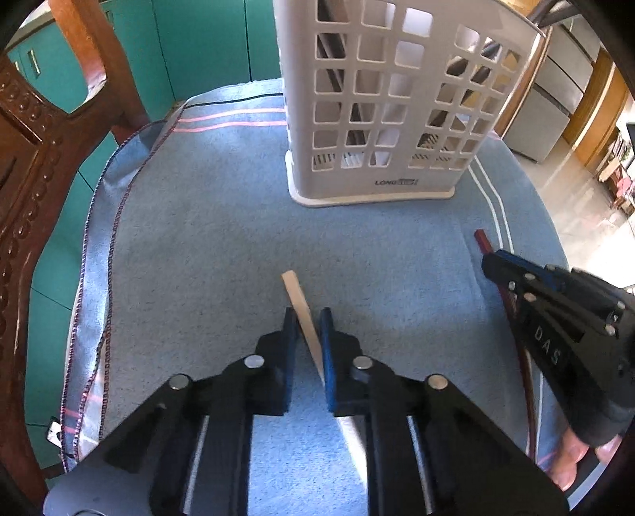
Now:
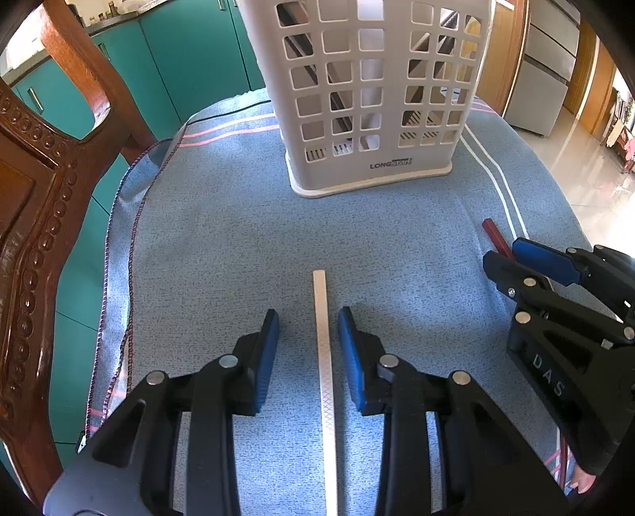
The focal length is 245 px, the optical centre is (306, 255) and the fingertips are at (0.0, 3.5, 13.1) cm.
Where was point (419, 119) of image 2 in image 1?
[435, 143]
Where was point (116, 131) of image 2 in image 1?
[109, 108]
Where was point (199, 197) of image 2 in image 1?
[190, 190]
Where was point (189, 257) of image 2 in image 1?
[175, 257]
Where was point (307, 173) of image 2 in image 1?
[310, 181]
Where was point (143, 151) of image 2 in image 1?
[134, 131]
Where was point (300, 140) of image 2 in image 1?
[310, 147]
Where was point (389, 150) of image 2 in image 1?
[398, 169]
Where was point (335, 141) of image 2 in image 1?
[345, 153]
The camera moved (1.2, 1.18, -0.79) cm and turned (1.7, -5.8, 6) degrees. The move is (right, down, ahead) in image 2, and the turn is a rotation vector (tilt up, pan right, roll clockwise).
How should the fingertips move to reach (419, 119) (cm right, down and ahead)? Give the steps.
In image 1: (435, 143)
Lens distortion: large, but it mostly cancels out here
Corrected for the turn = (435, 143) rotated by (-1.7, 5.8, -6) degrees = (453, 131)
Parallax in x = 453 - 419 = 34 px
Pixels from centre = 453 - 306 = 147 px
Depth = (focal length * move right - pixels from centre * move ahead) / parallax = (245 * 1.2 - 147 * (-0.79)) / 34 = (294 - (-116.13)) / 34 = 410.13 / 34 = 12.1 cm
Right of the camera ≈ 6.9 cm
Down from the camera ≈ -8.3 cm
Offset = (right, down, depth) - fingertips = (6.9, -8.3, 12.1) - (0.0, 3.5, 13.1) = (6.9, -11.8, -1.0) cm
If I closed now, would that point be between the fingertips? no
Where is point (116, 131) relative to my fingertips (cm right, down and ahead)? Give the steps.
In image 1: (109, 108)
Lens distortion: too large to triangulate
Depth by eye ≈ 15.3 cm
Right of the camera ≈ -17.7 cm
Down from the camera ≈ -11.5 cm
Offset = (right, down, depth) - fingertips = (-17.7, -11.5, 15.3) - (0.0, 3.5, 13.1) = (-17.7, -15.0, 2.2) cm
If I closed now, would that point be between the fingertips? no
